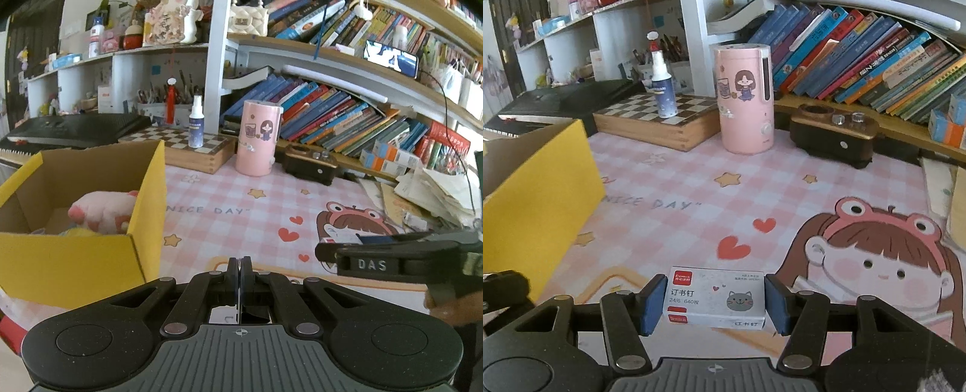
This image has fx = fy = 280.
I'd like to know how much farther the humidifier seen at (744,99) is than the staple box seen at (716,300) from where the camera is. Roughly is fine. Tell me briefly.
Roughly 26 cm.
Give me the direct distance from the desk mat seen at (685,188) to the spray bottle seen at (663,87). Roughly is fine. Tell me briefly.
About 19 cm.
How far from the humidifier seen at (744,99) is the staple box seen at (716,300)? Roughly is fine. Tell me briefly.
Roughly 32 cm in a straight line.
